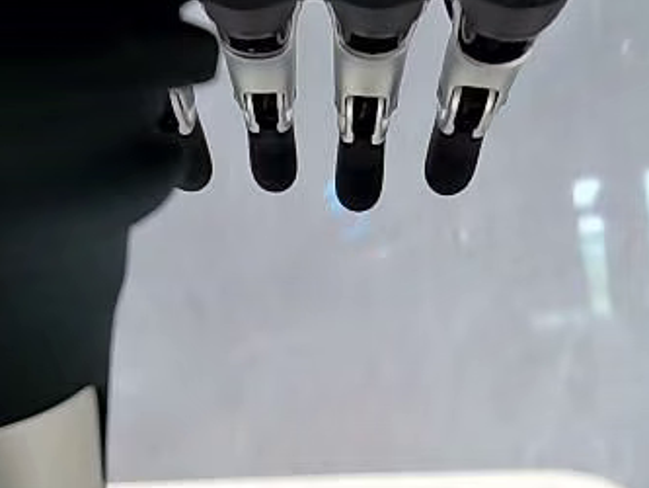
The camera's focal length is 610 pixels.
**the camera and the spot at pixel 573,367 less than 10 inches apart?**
no

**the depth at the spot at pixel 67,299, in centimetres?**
approx. 6.6 centimetres

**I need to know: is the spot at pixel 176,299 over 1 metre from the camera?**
no

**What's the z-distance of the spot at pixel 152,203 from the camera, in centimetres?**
approx. 7.2 centimetres

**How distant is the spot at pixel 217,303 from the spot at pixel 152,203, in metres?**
approx. 0.504 metres

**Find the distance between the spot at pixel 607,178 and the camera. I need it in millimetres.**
approx. 509 millimetres

